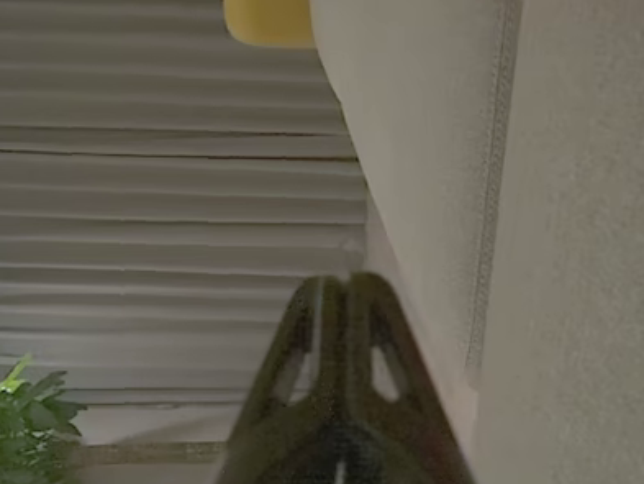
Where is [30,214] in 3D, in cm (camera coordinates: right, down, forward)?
(-142.7, -13.7, 397.4)

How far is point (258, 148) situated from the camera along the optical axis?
388.4cm

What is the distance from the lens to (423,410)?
0.08 metres

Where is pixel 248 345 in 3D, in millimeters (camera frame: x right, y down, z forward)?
(-383, 540, 4232)

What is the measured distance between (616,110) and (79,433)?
4047 millimetres

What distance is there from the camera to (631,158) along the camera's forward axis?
0.24 m

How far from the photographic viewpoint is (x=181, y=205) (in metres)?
3.98

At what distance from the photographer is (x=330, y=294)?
3.77 inches

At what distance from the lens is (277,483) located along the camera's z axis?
0.07 metres

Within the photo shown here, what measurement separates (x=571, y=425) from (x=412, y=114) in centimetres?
47.2

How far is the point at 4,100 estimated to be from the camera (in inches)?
148.24

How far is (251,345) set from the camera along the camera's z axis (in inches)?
166.01

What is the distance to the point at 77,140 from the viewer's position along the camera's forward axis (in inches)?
151.35

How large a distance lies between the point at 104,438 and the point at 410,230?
3563 mm

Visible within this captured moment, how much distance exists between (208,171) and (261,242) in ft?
1.45

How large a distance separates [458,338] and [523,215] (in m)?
0.32

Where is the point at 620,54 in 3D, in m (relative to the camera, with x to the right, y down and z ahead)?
(0.095, -0.060, 0.255)
